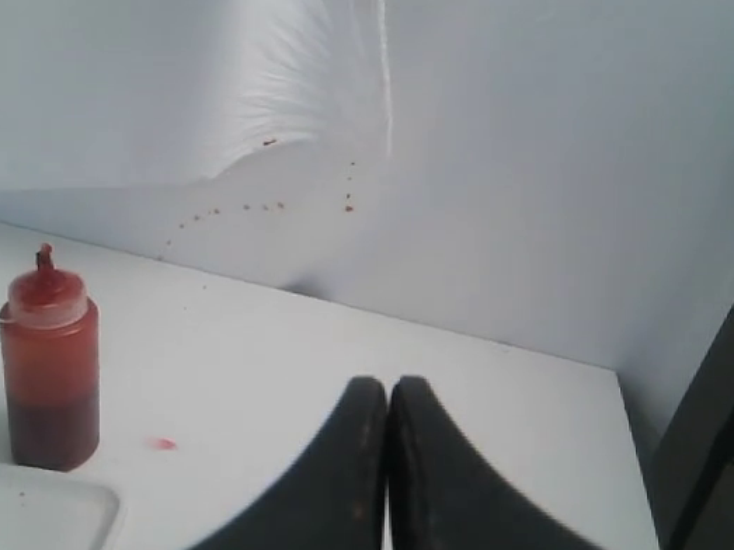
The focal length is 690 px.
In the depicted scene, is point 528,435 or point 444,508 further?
point 528,435

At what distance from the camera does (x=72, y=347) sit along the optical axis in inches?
21.30

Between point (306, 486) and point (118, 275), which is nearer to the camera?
point (306, 486)

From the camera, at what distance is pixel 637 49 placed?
65.9 cm

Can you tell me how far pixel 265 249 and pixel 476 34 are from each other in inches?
14.19

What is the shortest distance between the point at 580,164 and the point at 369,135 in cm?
22.5

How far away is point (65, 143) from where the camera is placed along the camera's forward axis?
739 mm

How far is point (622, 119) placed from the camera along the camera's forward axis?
69.6cm

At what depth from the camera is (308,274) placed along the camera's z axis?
2.861ft

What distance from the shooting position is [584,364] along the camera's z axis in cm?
86.8

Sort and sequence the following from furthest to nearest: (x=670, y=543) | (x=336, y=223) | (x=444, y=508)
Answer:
(x=670, y=543) > (x=336, y=223) > (x=444, y=508)

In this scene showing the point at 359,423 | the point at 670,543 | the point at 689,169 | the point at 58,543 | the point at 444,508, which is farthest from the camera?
the point at 670,543

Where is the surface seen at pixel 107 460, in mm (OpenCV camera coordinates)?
(-228, 164, 618)

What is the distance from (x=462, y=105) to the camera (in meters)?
0.72

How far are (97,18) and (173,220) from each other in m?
0.26

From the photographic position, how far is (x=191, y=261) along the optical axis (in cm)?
89.3

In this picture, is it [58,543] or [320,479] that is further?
[58,543]

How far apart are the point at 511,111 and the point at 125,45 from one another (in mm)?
390

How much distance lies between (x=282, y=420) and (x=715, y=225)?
497 millimetres

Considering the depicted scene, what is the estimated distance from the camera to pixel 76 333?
53.8cm

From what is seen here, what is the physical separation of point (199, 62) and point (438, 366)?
423 mm

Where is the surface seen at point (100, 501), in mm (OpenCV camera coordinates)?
(-219, 187, 579)

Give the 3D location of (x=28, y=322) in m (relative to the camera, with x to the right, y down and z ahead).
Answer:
(-0.250, 0.035, 0.520)
